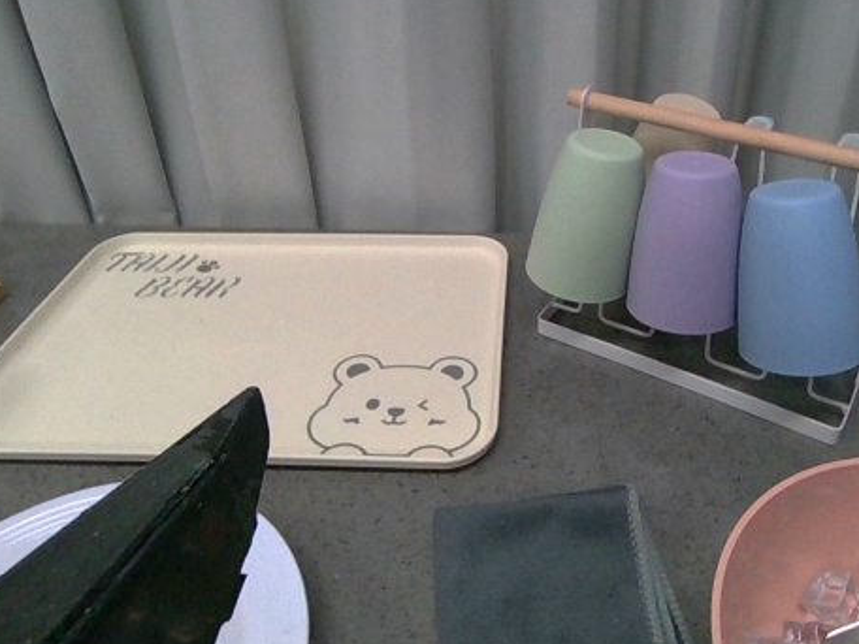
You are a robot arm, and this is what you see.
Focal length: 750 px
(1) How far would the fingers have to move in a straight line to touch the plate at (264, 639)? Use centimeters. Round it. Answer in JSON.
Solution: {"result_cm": 32}
